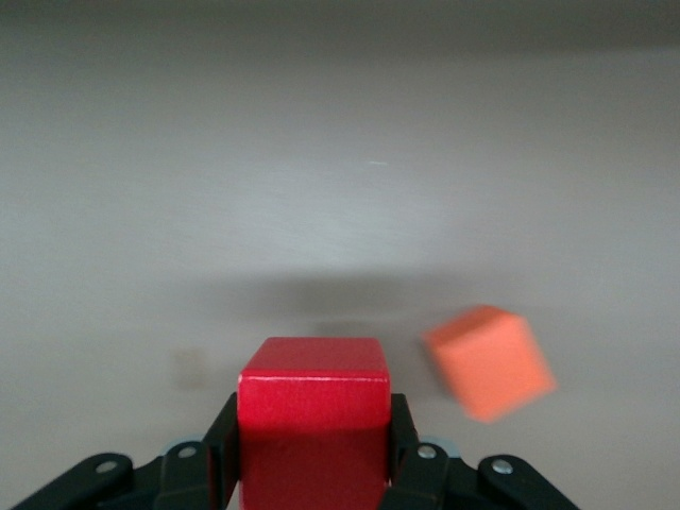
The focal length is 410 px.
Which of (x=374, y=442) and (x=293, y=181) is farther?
(x=293, y=181)

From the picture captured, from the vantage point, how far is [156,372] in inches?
11.33

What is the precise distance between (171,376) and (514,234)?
0.262 m

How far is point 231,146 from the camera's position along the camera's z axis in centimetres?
28.5

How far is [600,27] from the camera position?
0.289 meters

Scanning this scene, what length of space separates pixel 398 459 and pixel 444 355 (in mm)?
138

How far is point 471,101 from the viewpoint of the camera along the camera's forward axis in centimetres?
28.8

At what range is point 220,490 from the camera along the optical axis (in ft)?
0.396

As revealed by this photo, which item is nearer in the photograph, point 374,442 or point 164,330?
point 374,442

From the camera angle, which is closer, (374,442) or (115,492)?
(115,492)

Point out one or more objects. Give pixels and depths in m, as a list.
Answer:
- red block (313, 420): 0.139 m

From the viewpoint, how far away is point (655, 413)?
296 millimetres

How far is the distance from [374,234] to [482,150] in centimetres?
9.7

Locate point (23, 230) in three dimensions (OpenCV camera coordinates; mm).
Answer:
(-222, -21, 284)

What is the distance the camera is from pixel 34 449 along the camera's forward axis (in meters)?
0.287

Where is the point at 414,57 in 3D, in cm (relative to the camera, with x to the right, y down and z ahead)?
(5.0, -14.1, 28.7)

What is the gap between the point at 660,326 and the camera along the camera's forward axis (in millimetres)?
295

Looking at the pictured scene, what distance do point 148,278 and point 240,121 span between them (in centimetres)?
12.7
